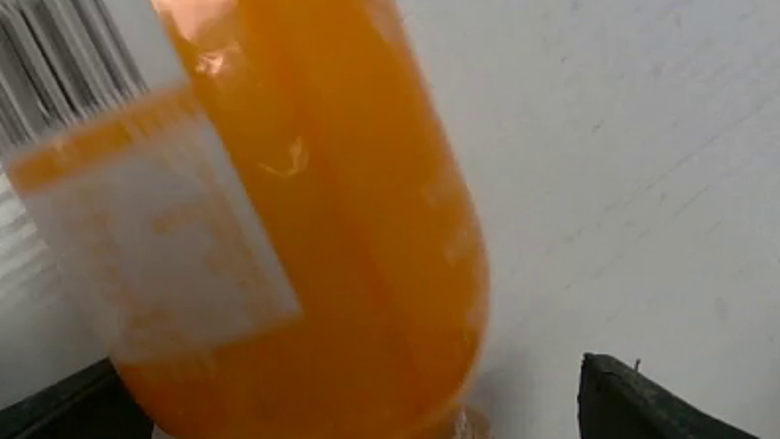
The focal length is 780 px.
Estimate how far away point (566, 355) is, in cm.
18.4
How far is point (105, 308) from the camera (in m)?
0.10
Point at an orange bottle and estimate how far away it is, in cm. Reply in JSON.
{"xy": [170, 36], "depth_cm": 8.7}
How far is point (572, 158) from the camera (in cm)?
18.2
